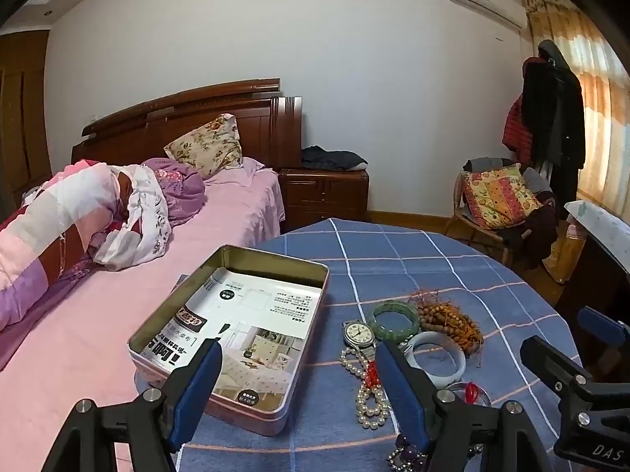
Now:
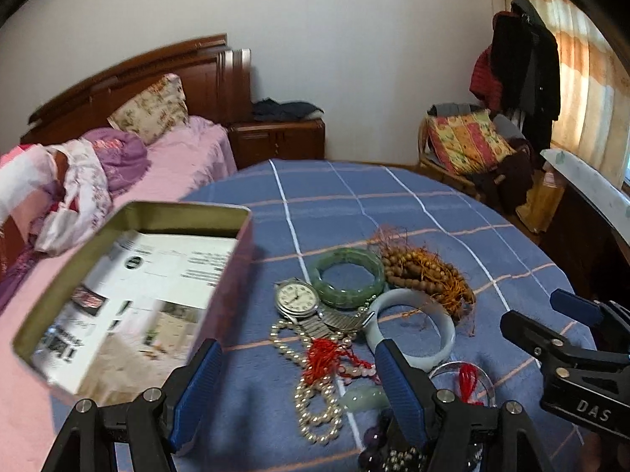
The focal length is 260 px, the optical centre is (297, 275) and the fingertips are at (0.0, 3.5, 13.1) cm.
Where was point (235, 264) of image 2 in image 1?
[319, 308]
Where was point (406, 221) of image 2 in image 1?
[437, 280]
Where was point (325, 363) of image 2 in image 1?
[377, 376]
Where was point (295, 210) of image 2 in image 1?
[354, 267]
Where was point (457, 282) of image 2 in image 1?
[469, 328]
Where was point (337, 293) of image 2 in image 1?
[386, 332]
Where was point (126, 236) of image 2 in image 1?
[219, 272]
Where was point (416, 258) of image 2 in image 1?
[442, 310]
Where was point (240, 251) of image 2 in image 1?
[322, 299]
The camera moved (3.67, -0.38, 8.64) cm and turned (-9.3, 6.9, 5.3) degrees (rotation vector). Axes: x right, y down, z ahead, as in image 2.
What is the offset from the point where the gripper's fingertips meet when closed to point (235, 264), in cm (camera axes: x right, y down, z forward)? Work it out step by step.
Match in image 1: (319, 308)
Lens distortion: small
With the camera's turn undone = (319, 308) rotated by (9.3, -6.9, -5.3) degrees = (289, 265)
Parallax in x = 289 - 235 = 54 px
Pixels from centre = 289 - 297 = -8 px
Depth = (focal length * move right - pixels from centre * move ahead) / parallax = (260 * 3.67 - (-8) * 8.64) / 54 = (954.2 - (-69.12)) / 54 = 1023.32 / 54 = 19.0 cm
Right of the camera = (x - centre x) * depth / focal length = (235 - 297) * 19.0 / 260 = -4.5 cm
Down from the camera = (y - centre y) * depth / focal length = (264 - 275) * 19.0 / 260 = -0.8 cm
Offset = (right, down, depth) - fingertips = (-4.5, -0.8, 19.0) - (0.0, 3.5, 13.1) = (-4.5, -4.3, 5.9) cm
Is that point where the fingertips would close? no
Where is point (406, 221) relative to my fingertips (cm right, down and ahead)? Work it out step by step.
Match in image 1: (437, 280)
Lens distortion: too large to triangulate
Depth by eye ~ 28.6 cm
Right of the camera ~ 13.0 cm
Down from the camera ~ -6.4 cm
Offset = (right, down, depth) - fingertips = (13.0, -6.4, 28.6) - (0.0, 3.5, 13.1) = (13.0, -9.9, 15.5) cm
Is that point where the fingertips would close? no
